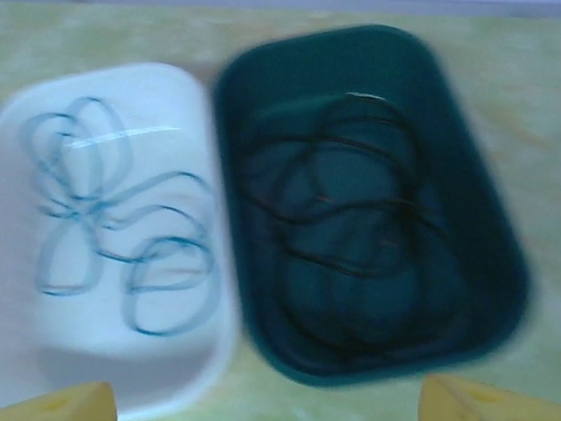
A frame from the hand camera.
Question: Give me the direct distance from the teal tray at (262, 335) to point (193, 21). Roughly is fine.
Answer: around 332 millimeters

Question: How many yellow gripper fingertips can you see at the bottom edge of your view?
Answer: Two fingertips.

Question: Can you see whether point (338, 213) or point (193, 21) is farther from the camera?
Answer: point (193, 21)

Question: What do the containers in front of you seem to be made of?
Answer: They seem to be made of smooth plastic.

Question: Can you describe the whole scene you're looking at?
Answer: Two rounded rectangular trays sit side by side on a mottled pale green and yellow surface. The white one on the left holds a loose tangle of blue strands, and the dark teal one on the right holds a tangle of dark strands. The picture is somewhat blurry, and yellow gripper tips show at the bottom corners.

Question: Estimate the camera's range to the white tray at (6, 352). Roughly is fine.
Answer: around 263 millimeters

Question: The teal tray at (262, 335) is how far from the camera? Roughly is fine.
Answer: around 237 millimeters

